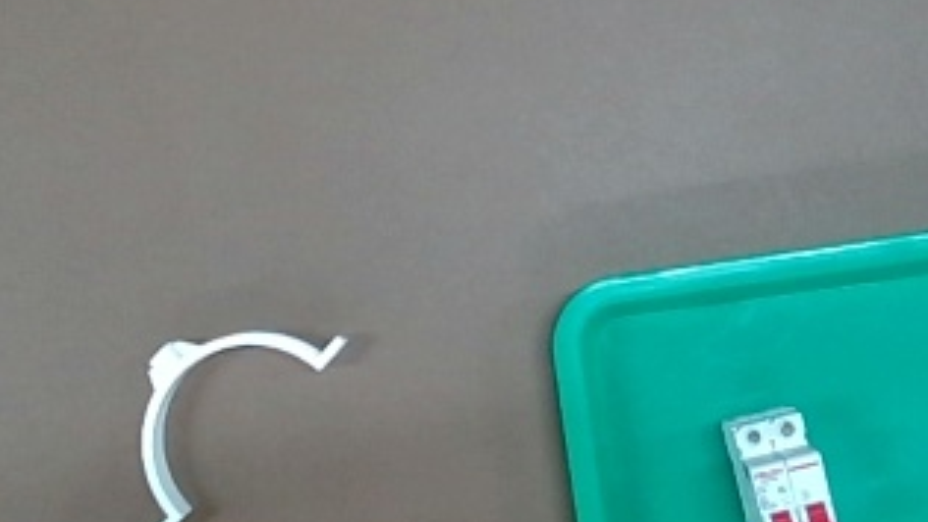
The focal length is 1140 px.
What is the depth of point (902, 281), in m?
0.614
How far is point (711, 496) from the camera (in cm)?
62.3
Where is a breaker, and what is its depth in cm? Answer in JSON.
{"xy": [791, 491], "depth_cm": 55.6}
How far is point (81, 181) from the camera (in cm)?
63.8
